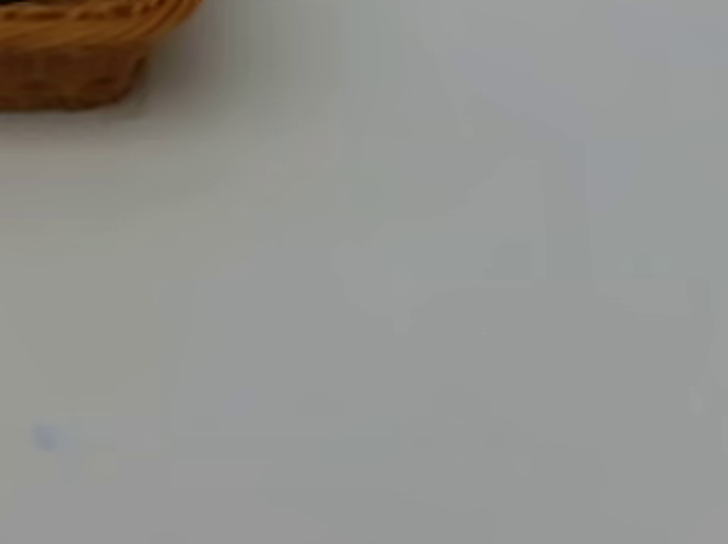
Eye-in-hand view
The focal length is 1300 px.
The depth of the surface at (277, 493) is 16.6 inches.
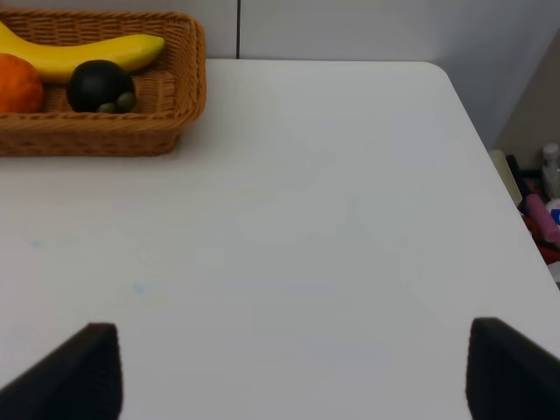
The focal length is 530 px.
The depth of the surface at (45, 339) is 15.4 inches.
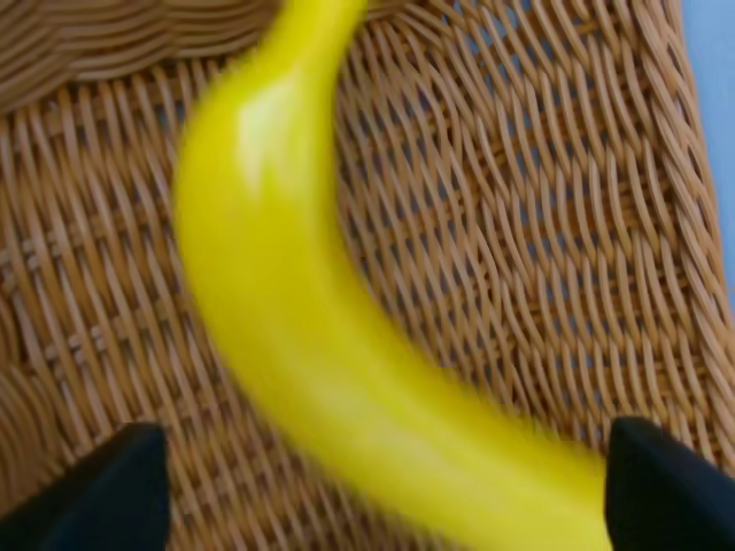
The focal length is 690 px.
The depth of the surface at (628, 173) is 7.6 inches.
